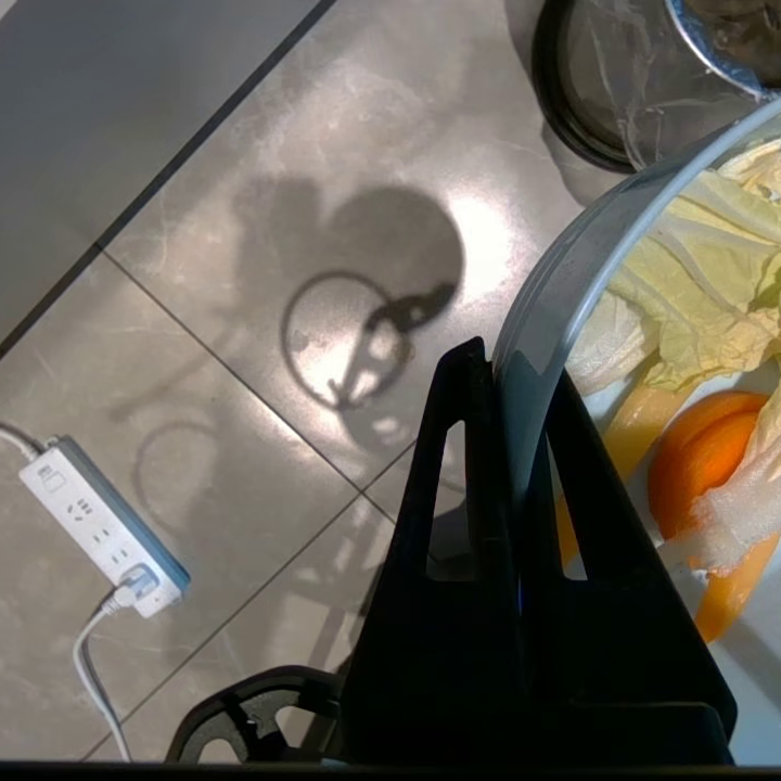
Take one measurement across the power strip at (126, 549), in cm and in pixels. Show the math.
True size ≈ 21.0 cm
Edge pixels: (42, 454), (173, 602)
Size in the image = √((173 − 42)² + (602 − 454)²) = 198 px
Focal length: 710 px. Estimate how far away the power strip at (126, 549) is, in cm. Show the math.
Depth = focal length × true size ÷ size in the image = 710 × 21.0 ÷ 198 = 75.3 cm
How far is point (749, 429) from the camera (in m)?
0.12
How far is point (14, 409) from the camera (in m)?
0.75
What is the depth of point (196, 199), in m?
0.71
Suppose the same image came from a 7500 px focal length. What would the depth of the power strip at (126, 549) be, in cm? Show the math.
Depth = focal length × true size ÷ size in the image = 7500 × 21.0 ÷ 198 = 795.5 cm
